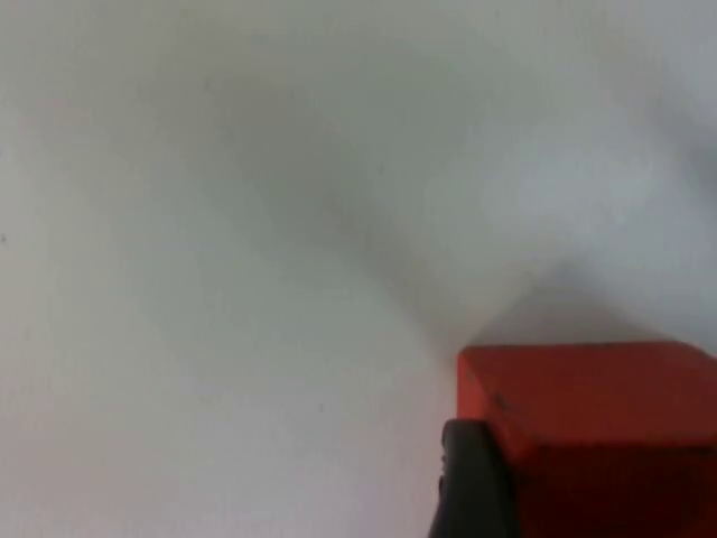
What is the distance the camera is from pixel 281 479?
152 mm

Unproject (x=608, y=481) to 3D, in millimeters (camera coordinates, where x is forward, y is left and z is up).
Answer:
(102, -36, -29)

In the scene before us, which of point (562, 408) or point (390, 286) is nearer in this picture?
point (562, 408)

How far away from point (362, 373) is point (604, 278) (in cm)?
5.5

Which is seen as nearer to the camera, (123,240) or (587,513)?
(587,513)

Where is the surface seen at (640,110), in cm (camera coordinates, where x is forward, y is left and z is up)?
(13.7, -5.5, 3.4)

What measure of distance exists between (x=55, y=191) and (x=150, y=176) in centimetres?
1.9

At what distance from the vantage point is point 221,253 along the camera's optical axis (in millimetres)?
142

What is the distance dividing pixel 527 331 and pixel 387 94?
0.057 metres

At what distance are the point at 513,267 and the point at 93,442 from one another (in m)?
0.097

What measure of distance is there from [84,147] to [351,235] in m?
0.056

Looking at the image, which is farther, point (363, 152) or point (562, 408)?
point (363, 152)

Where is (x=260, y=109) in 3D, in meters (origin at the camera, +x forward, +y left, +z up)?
(0.136, 0.020, 0.034)

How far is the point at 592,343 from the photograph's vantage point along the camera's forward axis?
14.7 centimetres

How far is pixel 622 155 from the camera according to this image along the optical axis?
13.9 cm

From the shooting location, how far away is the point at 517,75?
13.5 centimetres

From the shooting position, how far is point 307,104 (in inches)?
5.36

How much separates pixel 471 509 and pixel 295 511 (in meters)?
0.077

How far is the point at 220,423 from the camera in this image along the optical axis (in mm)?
149

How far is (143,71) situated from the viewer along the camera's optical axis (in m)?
0.134

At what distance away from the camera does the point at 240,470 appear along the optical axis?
0.498 feet
